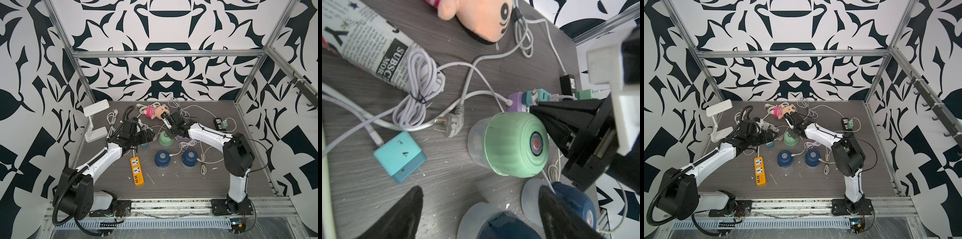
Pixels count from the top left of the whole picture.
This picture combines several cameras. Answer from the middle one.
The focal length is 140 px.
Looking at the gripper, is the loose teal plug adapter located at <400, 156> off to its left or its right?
left
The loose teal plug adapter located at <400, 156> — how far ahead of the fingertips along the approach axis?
6.0 cm
